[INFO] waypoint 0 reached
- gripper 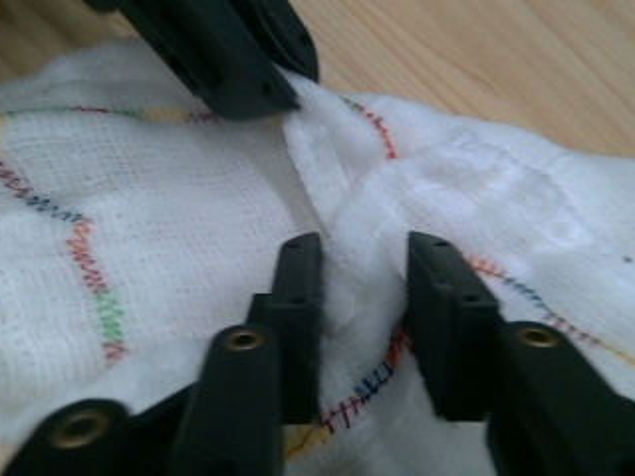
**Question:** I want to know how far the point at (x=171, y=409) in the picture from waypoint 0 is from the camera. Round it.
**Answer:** Estimated at 6 centimetres.

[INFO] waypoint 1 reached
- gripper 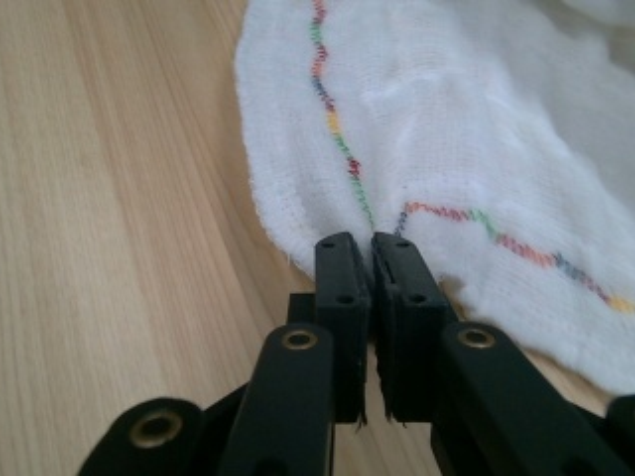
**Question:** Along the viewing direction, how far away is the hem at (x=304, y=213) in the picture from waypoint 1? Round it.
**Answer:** Estimated at 12 centimetres.

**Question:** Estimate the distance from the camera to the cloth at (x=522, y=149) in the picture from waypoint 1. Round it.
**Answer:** Its depth is about 15 centimetres.

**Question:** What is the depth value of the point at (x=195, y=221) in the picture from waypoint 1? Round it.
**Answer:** Depth: 14 centimetres.

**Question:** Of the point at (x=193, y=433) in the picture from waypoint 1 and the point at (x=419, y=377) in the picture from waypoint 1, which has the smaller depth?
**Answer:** The closer one is the point at (x=193, y=433) in the picture from waypoint 1.

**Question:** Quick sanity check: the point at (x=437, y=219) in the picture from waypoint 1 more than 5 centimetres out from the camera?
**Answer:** yes

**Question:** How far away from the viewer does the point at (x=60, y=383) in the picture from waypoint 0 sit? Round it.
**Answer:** The depth is 8 centimetres.

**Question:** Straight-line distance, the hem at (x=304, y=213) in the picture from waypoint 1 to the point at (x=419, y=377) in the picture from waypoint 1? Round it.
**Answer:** They're about 6 centimetres apart.

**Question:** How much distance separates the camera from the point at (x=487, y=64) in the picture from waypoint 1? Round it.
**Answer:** Close to 17 centimetres.

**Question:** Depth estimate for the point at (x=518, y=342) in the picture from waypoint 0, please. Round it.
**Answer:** 7 centimetres, roughly.

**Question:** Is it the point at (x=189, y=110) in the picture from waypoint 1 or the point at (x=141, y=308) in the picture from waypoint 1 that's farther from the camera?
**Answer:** The point at (x=189, y=110) in the picture from waypoint 1.

